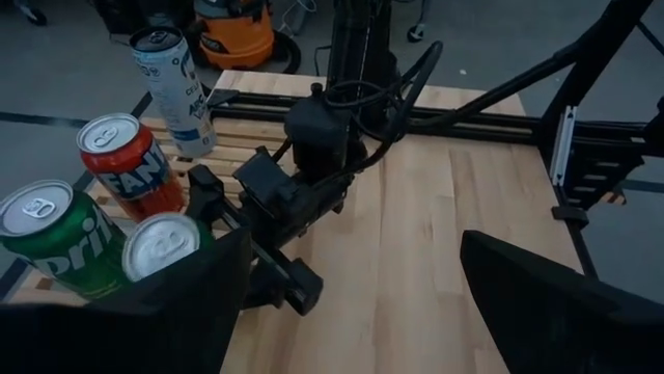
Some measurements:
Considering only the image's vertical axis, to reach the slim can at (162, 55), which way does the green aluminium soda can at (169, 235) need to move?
Up.
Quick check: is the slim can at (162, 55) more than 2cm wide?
Yep.
